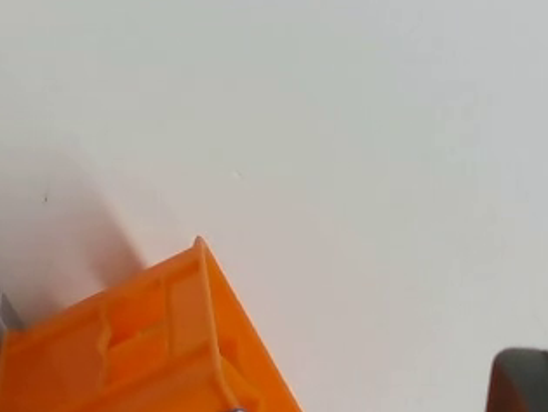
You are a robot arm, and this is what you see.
From the camera's viewpoint, is the spot at (527, 345) closer in than the spot at (477, 63)? (yes/no) No.
How far away does the spot at (406, 322) sit from the point where this was shot, in cm? 67.3
Which of the spot at (472, 355) or the spot at (162, 25) is the shorter distance from the camera? spot at (162, 25)
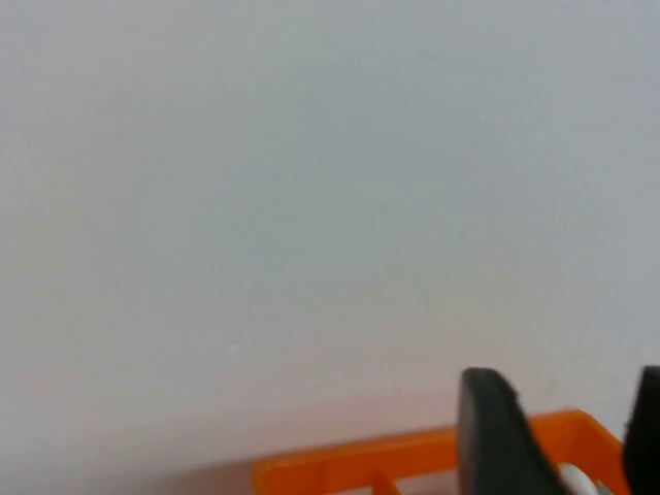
How far away does the spot at (229, 422) sit from the point where this was shot, in cm? 34.0
Which of the spot at (86, 285) or the spot at (541, 153) is the shorter distance from the camera? spot at (86, 285)
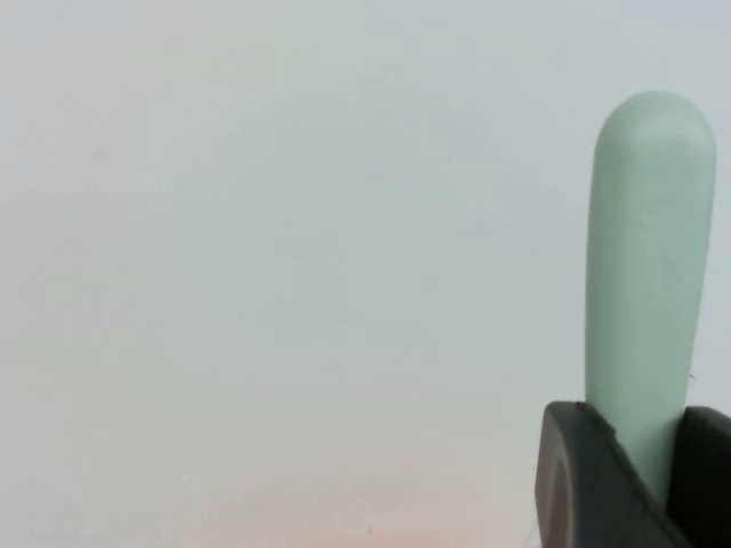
How far away does the spot at (307, 192) sit from the point where this was shot, in cm? 30.8
Which of the spot at (294, 427) or the spot at (474, 523) is the shorter distance from the camera? spot at (294, 427)
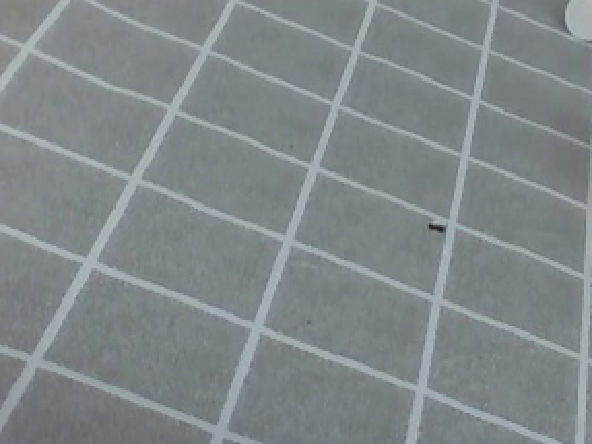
How far away does the spot at (421, 56) sit from the point where this was shot, in cm? 47.7
Which of the spot at (527, 151) or the spot at (378, 321) is the shorter distance from the camera? spot at (378, 321)
